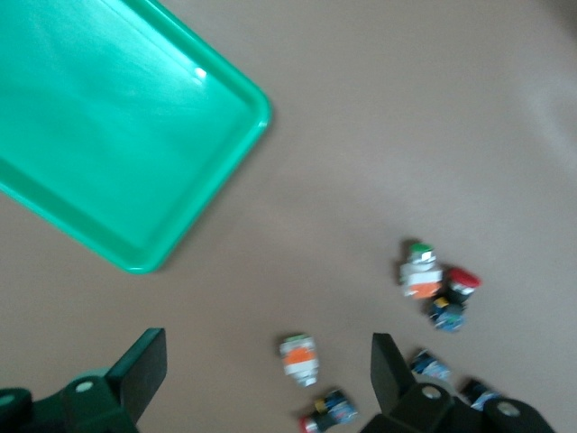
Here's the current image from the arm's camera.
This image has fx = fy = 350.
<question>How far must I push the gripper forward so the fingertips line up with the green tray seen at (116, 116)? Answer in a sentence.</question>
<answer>Along the tool axis, the green tray seen at (116, 116) sits beyond the tool tip by 219 millimetres.</answer>
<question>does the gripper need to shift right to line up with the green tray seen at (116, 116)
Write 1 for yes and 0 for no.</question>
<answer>0</answer>
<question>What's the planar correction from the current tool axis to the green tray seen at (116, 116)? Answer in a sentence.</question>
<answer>To center the green tray seen at (116, 116) on the tool axis, the gripper moves 176 millimetres left and 154 millimetres up.</answer>
